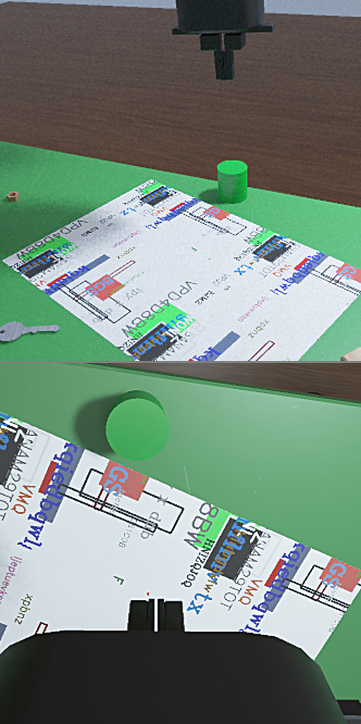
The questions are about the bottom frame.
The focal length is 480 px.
Operator: For alignment with the sheet of paper, what lateral step should the arm take? Measure in cm. No need to be exact.
Robot: Approximately 6 centimetres left.
Operator: Would you say the cylinder is less than 29 centimetres from the gripper's fingertips?
Robot: Yep
Operator: How far is the sheet of paper beyond where the jaws currently end, along the gripper axis? Measure in cm. No need to be exact.
Robot: 15 centimetres ahead.
